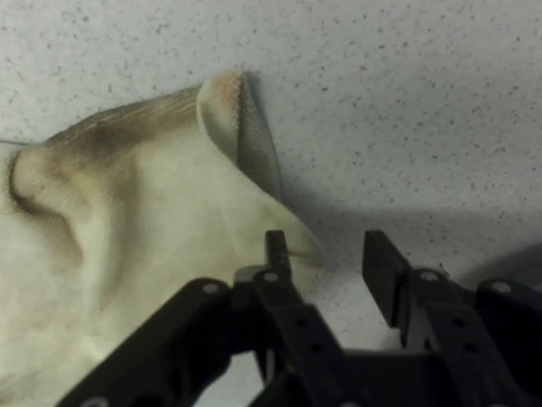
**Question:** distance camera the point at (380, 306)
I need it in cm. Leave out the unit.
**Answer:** 16

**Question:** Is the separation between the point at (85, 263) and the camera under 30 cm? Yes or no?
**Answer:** Yes.

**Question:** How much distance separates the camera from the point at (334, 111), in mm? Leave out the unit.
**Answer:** 204

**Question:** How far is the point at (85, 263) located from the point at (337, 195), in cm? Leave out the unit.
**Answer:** 14

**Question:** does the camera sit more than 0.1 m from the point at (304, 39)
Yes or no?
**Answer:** Yes.

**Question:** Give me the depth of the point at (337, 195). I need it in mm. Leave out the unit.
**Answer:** 226

